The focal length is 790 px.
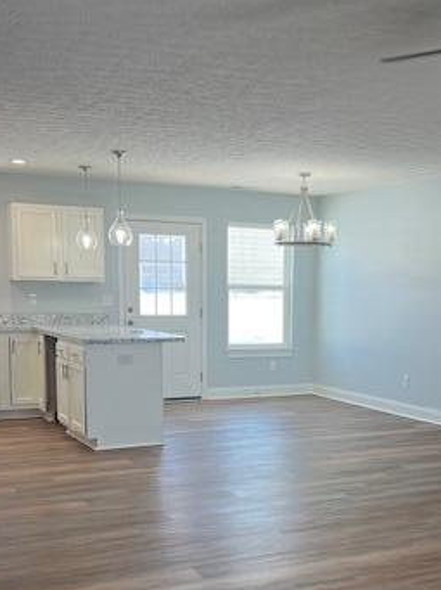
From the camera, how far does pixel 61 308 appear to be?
342 inches

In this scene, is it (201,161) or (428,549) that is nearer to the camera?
(428,549)

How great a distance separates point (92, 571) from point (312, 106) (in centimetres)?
301

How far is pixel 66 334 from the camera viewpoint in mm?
7042

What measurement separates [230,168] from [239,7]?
14.2 ft

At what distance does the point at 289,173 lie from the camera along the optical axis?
25.8 ft

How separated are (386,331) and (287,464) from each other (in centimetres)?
304

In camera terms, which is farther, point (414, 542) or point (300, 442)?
point (300, 442)

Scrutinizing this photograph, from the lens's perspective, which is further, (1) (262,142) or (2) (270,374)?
(2) (270,374)

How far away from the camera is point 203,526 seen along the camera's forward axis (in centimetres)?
443

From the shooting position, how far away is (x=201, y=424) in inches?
306

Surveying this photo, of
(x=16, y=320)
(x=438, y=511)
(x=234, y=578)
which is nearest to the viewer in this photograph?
(x=234, y=578)

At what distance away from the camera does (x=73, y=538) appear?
4246mm

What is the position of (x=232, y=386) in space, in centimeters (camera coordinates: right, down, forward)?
(15, 113, 959)

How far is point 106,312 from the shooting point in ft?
29.2

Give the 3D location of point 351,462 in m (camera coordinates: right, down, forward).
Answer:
(1.04, 1.32, 6.04)

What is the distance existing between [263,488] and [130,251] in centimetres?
439

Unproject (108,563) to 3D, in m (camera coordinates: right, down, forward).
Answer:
(-0.56, 1.34, 3.85)

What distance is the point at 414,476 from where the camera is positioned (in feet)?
18.3

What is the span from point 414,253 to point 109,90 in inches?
174

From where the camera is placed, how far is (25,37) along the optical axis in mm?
3780

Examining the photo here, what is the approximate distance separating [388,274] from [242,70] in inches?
189

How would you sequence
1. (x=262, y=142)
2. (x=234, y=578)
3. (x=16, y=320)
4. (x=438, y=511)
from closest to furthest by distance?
(x=234, y=578) → (x=438, y=511) → (x=262, y=142) → (x=16, y=320)
